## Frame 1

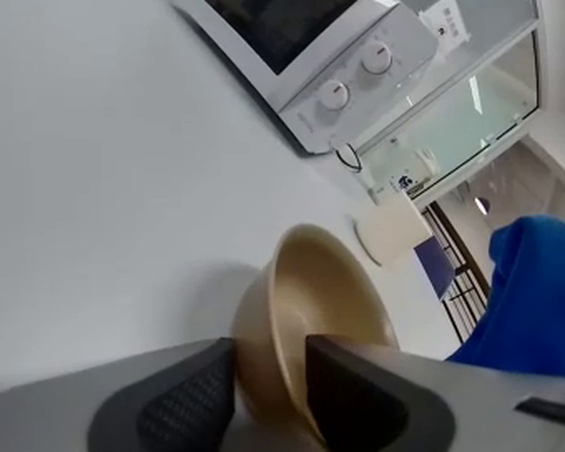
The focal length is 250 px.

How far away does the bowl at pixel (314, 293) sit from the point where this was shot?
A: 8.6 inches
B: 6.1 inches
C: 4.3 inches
B
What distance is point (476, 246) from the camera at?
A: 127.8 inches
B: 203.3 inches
A
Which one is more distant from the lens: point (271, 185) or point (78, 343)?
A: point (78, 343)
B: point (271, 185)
B
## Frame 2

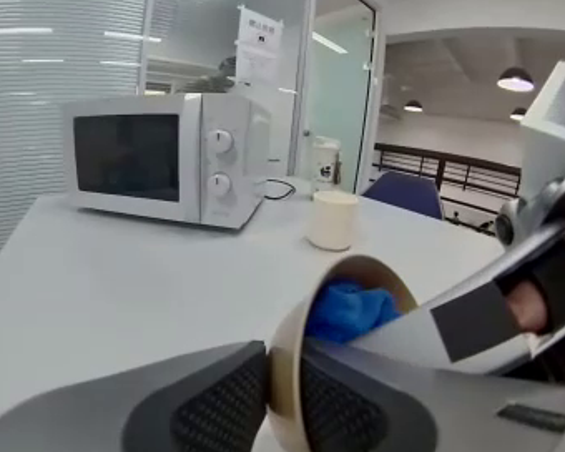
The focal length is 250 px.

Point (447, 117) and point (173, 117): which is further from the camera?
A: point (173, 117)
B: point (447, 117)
B
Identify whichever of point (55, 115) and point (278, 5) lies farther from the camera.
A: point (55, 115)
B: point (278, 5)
B
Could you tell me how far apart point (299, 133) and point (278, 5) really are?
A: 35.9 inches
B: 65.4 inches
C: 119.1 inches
A
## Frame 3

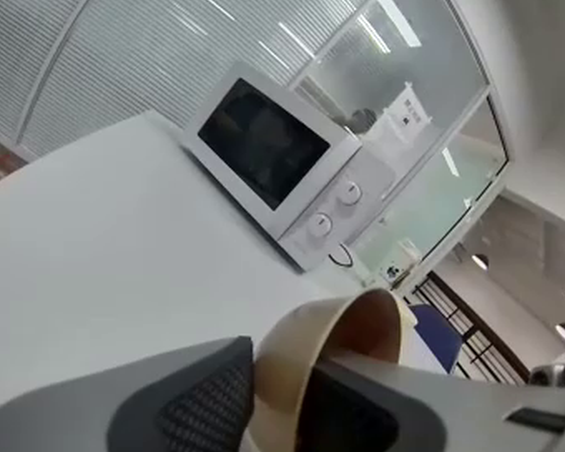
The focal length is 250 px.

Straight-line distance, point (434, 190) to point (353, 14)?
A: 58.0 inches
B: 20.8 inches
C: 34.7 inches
A
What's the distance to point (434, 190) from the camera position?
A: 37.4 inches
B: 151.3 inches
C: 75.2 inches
C
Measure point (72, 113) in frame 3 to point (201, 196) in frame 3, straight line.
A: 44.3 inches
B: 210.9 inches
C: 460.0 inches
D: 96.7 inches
A
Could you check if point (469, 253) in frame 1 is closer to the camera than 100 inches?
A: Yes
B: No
A
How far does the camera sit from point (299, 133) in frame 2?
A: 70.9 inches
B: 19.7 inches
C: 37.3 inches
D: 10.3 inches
A
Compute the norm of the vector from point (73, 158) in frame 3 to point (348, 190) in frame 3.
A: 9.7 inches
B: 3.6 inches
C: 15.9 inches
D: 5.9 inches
C
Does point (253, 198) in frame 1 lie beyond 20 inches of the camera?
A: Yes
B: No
B
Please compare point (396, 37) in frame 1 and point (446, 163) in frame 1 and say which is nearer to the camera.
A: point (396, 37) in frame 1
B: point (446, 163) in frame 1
A
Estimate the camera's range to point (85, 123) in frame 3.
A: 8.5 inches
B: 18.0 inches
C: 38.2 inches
C
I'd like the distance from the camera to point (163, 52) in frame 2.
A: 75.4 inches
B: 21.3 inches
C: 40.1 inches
C
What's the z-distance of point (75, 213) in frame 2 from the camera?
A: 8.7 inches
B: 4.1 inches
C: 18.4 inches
C
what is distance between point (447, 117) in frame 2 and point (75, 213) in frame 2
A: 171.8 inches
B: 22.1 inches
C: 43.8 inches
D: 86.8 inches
A
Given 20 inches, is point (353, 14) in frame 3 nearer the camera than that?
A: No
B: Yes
A
